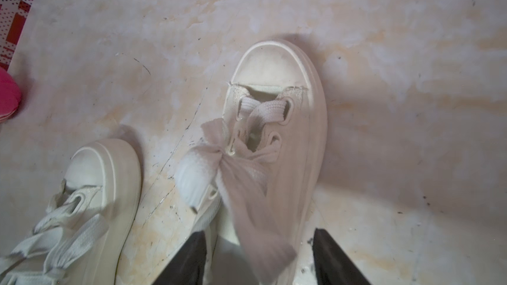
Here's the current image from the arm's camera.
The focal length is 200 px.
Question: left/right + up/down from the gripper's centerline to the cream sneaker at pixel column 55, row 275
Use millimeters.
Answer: 184 millimetres to the left, 98 millimetres down.

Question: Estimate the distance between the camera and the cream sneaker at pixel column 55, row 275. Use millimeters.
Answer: 179 millimetres.

